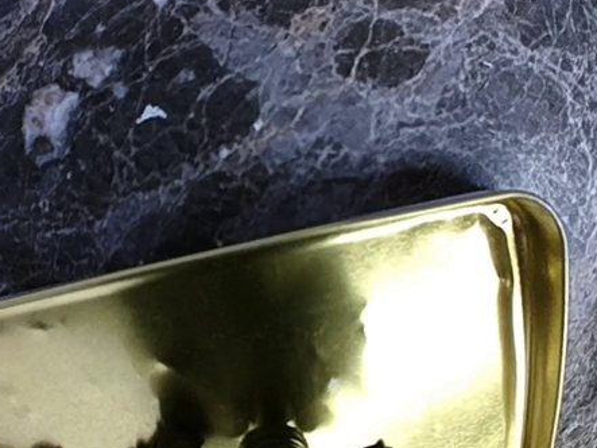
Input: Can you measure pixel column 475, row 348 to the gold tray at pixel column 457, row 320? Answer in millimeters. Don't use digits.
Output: Ten millimetres.
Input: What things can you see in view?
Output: I can see a shiny gold tray on a dark marbled surface, a small white fleck on that surface, and part of a dark object at the bottom edge.
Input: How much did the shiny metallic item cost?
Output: I can't tell what it cost from a photo.
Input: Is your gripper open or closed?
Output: I can't tell, because the gripper's fingers can't be clearly made out in this view.
